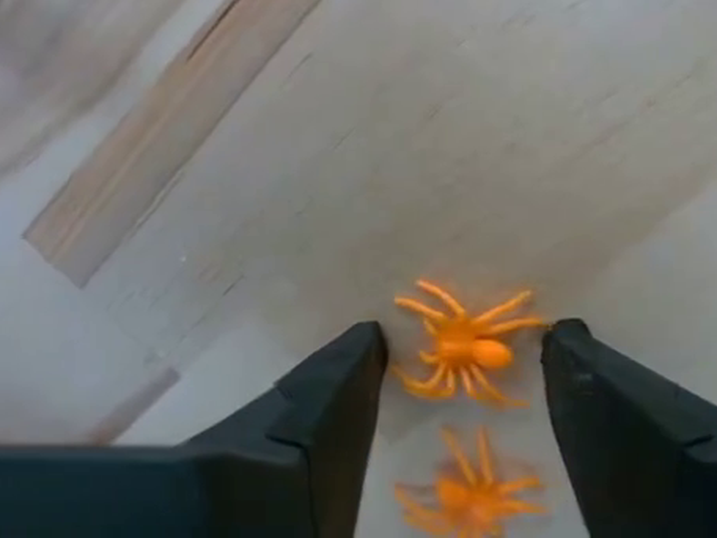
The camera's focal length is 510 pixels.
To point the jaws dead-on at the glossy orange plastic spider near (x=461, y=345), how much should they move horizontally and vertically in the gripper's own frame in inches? 0.1 left and 0.2 up
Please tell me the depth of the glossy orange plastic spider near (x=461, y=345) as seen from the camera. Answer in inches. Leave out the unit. 3.9
